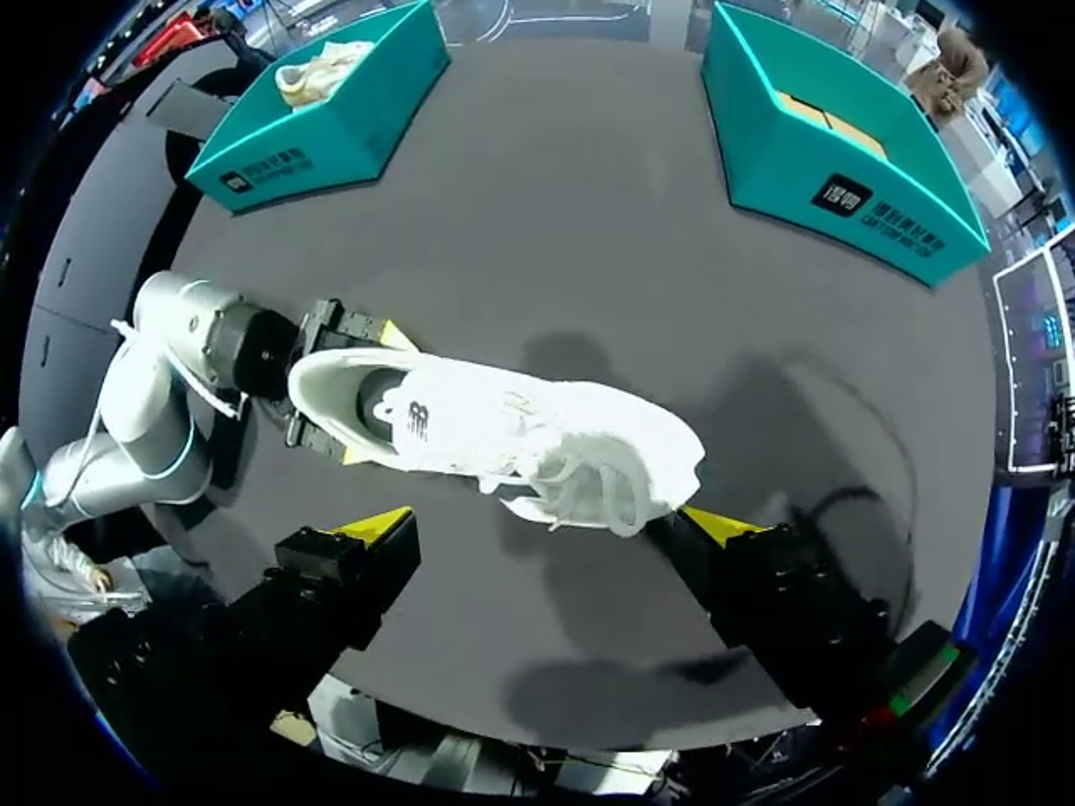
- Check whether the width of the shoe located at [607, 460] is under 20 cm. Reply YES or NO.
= YES
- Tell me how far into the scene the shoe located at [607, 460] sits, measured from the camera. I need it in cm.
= 20.9
